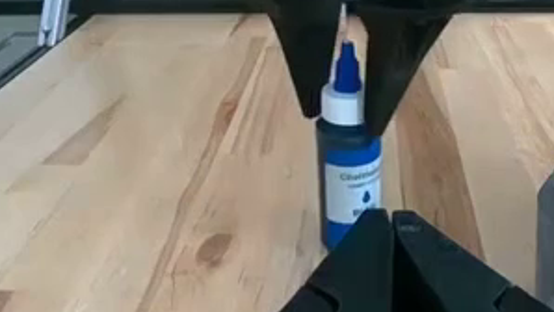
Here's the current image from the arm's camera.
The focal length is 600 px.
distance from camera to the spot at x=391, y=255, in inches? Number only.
3
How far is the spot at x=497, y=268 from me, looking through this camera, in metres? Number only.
0.32
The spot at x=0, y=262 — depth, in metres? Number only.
0.36
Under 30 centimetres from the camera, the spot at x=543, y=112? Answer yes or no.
No.
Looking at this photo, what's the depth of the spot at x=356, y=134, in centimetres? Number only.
31
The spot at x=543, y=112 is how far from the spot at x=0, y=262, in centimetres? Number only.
40
